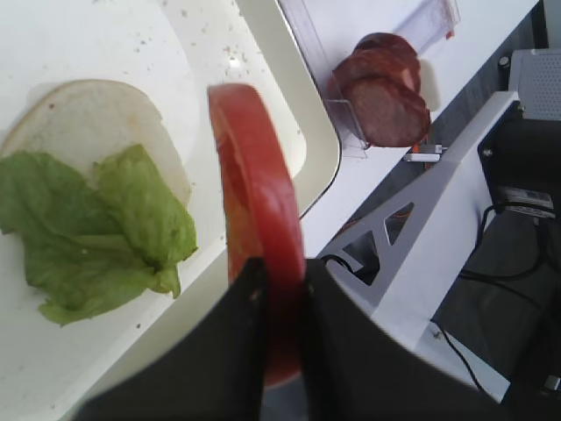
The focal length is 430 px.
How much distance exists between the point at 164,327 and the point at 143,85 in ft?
0.448

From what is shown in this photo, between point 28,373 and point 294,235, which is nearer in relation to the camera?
point 294,235

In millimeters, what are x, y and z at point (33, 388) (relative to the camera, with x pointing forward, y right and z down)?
(217, -124, 99)

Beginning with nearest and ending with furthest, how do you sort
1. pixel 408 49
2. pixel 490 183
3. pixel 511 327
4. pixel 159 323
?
pixel 159 323 → pixel 408 49 → pixel 490 183 → pixel 511 327

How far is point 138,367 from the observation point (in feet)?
0.781

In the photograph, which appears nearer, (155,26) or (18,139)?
(18,139)

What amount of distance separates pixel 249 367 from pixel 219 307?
0.066 ft

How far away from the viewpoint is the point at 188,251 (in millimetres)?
229

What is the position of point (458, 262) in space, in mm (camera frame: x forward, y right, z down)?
(502, 205, 84)

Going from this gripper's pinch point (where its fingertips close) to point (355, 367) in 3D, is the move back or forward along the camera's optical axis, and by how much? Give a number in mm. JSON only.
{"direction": "back", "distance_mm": 55}

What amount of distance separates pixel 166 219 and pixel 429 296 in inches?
16.65

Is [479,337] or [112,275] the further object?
[479,337]

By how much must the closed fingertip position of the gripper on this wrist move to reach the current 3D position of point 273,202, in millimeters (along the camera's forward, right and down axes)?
(-18, -3, -25)

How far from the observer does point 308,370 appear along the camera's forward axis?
3.90 inches

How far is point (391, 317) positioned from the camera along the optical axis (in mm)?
545

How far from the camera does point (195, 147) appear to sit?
0.249 meters

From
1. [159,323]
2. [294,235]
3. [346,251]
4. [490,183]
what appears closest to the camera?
[294,235]

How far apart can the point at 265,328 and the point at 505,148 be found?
15.35 inches

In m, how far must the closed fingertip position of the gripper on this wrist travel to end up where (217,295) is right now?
0.146

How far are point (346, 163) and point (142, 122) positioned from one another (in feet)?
0.572

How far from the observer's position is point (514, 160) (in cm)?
41.3

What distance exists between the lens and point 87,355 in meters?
0.231

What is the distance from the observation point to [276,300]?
106mm

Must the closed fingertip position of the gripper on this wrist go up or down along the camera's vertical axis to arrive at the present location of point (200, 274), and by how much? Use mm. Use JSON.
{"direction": "down", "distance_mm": 24}

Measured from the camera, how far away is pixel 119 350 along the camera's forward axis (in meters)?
0.243

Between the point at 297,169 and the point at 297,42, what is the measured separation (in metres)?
0.089

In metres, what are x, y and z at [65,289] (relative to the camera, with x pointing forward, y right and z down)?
(0.186, -0.093, 0.043)
